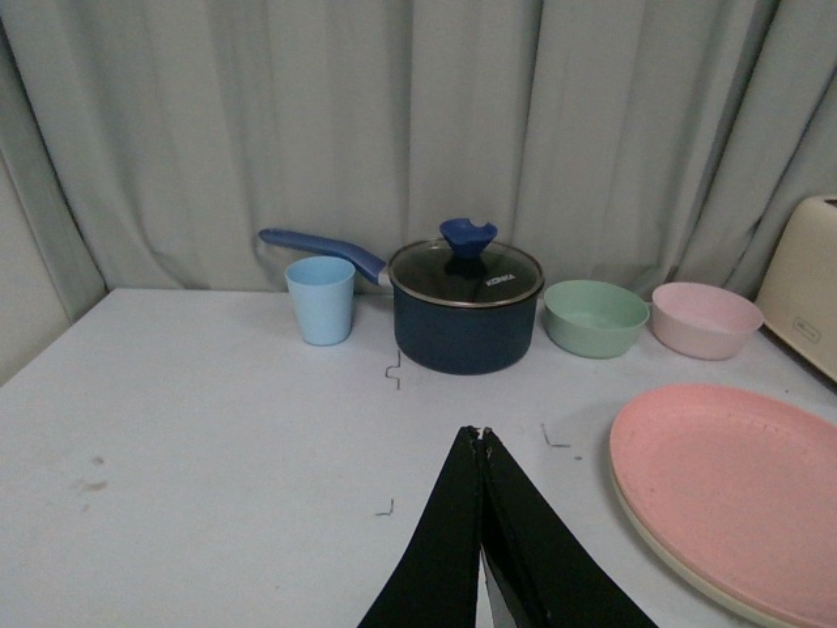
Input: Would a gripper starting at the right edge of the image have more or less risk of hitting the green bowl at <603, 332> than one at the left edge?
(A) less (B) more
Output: (B) more
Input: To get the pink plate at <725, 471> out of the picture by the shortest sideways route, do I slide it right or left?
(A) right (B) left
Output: (A) right
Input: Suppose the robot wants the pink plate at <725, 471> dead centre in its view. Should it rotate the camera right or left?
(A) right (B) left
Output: (A) right
